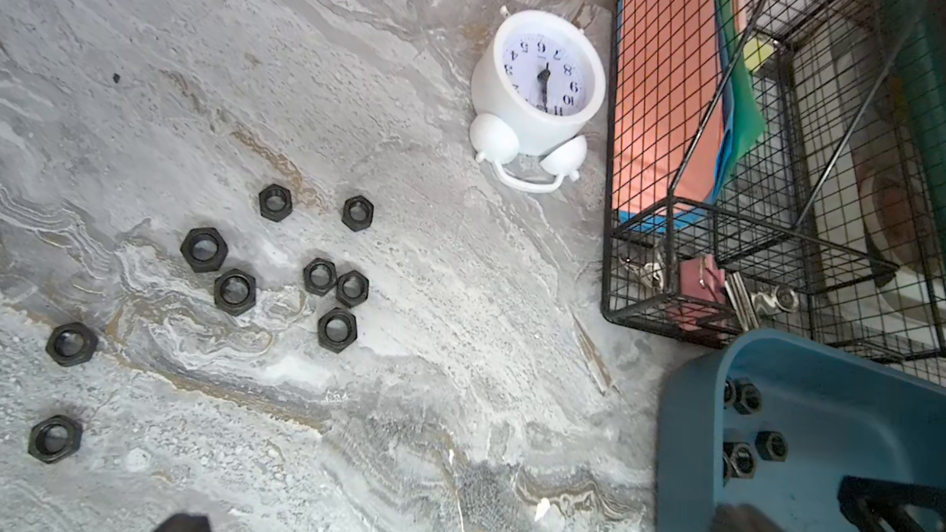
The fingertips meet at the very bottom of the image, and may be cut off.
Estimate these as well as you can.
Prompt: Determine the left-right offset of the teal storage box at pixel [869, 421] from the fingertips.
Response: Right 12.0 inches

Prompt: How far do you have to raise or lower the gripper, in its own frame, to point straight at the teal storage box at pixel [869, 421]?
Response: Down 8.2 inches

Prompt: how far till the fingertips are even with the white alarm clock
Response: Roughly 12.1 inches

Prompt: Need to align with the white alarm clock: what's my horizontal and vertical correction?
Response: Right 2.2 inches; up 0.5 inches

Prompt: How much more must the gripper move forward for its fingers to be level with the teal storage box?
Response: Roughly 8.9 inches

